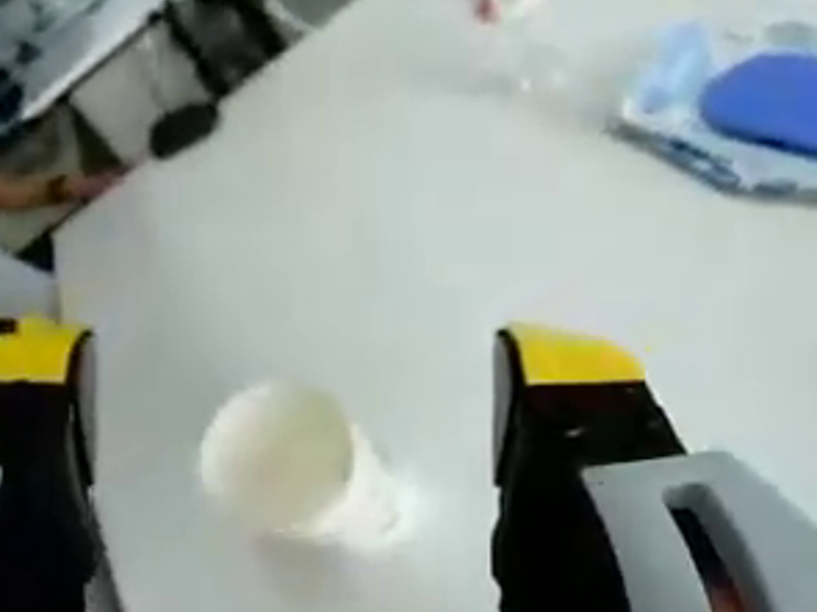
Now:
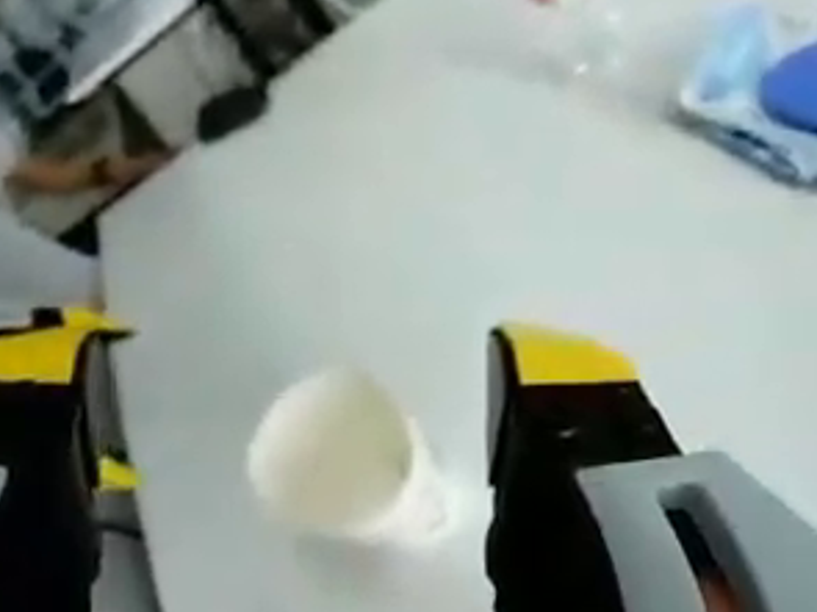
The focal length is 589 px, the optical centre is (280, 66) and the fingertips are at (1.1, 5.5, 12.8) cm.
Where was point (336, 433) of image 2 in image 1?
[283, 439]
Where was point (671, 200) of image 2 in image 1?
[613, 210]
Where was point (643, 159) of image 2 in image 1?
[586, 171]
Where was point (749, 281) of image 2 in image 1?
[691, 286]
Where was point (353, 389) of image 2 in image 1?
[298, 396]
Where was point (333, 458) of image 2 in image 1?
[282, 463]
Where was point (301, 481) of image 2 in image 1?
[253, 486]
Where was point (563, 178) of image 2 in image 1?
[507, 191]
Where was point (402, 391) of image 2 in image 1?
[349, 398]
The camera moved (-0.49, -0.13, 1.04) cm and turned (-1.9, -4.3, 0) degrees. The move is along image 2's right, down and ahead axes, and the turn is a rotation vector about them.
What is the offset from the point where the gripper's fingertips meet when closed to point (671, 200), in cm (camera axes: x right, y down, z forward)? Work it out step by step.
In image 1: (613, 210)
Lens distortion: too large to triangulate
Depth by eye ≈ 26.1 cm
Right of the camera ≈ 21.1 cm
Down from the camera ≈ 7.3 cm
Offset = (right, down, depth) - fingertips = (21.1, 7.3, 26.1) - (1.1, 5.5, 12.8) = (20.0, 1.8, 13.3) cm
Would the fingertips close on that exact spot? no
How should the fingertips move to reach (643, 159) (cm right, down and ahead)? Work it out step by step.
In image 1: (586, 171)
Lens distortion: too large to triangulate
Depth by eye ≈ 29.7 cm
Right of the camera ≈ 21.5 cm
Down from the camera ≈ 5.5 cm
Offset = (right, down, depth) - fingertips = (21.5, 5.5, 29.7) - (1.1, 5.5, 12.8) = (20.4, 0.0, 16.9) cm
Would the fingertips close on that exact spot? no
